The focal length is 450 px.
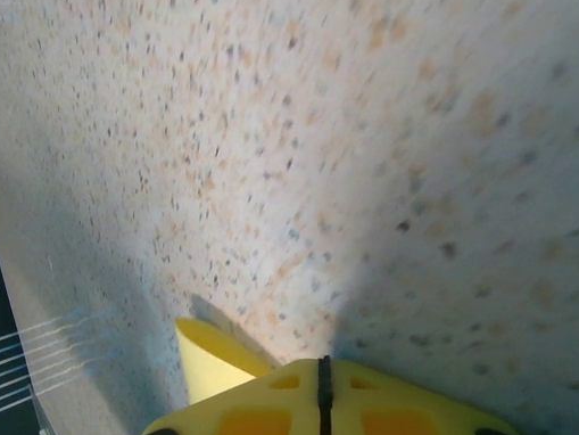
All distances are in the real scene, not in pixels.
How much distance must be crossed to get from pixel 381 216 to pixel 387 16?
0.031 m

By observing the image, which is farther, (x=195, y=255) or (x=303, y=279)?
(x=195, y=255)

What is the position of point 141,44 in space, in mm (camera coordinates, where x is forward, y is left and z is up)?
(129, 42, 49)

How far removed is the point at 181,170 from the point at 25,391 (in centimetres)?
72.5

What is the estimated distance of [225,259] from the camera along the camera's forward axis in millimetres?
121

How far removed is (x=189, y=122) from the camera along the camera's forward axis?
0.118 meters

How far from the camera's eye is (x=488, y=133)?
2.24 inches

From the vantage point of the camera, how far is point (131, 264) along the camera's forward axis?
18.3cm

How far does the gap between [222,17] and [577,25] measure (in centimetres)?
7.1

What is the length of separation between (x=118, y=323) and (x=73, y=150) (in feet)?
0.276

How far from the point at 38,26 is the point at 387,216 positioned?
20.4 centimetres

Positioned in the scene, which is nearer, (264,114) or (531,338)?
(531,338)

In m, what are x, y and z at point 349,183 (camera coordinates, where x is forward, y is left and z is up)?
(0.079, -0.011, 0.006)

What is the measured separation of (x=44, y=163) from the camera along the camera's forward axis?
0.261 meters

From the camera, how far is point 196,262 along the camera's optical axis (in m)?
0.136

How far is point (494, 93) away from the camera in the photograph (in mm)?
55

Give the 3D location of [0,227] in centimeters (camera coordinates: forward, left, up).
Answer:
(50.7, 31.7, -1.1)

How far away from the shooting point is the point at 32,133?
269 millimetres

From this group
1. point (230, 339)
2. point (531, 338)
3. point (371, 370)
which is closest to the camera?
point (531, 338)

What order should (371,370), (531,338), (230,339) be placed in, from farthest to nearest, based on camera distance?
(230,339) → (371,370) → (531,338)

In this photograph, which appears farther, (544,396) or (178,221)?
(178,221)

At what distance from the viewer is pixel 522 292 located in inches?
2.29

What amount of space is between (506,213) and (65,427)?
55.3 cm
